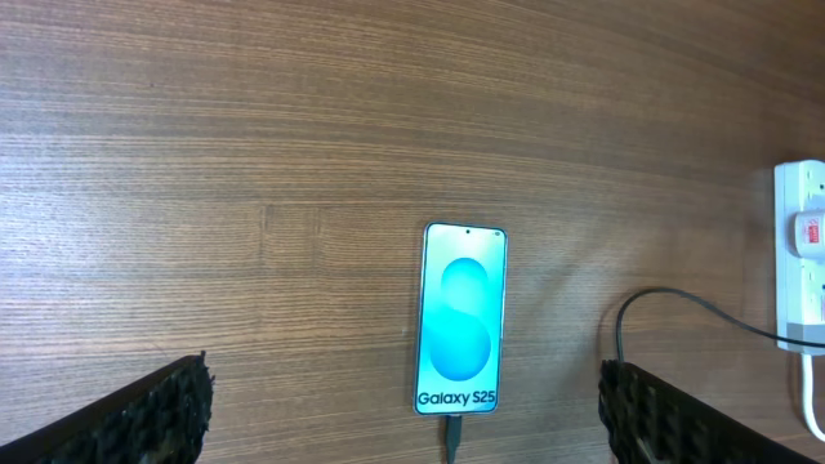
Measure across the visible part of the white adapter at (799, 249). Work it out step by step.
Real size ≈ 18.8 cm
Endpoints: (799, 161), (799, 339)
Size in the image = 339 − 161 = 178 px
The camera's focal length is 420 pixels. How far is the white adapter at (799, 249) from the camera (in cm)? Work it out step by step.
Distance from the camera = focal length × real size / size in the image = 420 × 18.8 / 178 = 44.4 cm
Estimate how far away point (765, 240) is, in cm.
45.4
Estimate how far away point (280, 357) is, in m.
0.291
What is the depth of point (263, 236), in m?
0.292
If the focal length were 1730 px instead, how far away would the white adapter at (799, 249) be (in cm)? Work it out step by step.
Distance from the camera = focal length × real size / size in the image = 1730 × 18.8 / 178 = 182.7 cm
